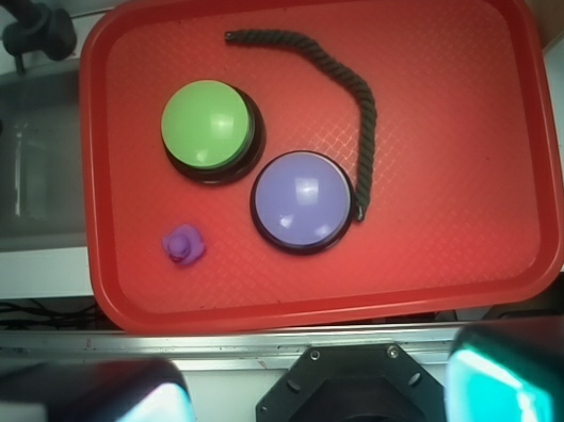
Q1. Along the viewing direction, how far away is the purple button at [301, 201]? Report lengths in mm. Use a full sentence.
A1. Relative to the camera, the purple button at [301, 201] sits at a depth of 274 millimetres.

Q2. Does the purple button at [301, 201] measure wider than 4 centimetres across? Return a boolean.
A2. True

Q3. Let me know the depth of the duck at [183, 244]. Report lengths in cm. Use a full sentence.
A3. The duck at [183, 244] appears at a camera distance of 28.3 centimetres.

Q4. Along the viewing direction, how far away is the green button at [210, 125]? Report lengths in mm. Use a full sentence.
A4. Measured from the camera, the green button at [210, 125] is 273 millimetres away.

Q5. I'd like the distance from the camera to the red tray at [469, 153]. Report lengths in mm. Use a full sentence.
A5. The red tray at [469, 153] appears at a camera distance of 311 millimetres.

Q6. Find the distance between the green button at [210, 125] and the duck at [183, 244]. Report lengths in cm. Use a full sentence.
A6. From the green button at [210, 125] to the duck at [183, 244] it is 9.7 centimetres.

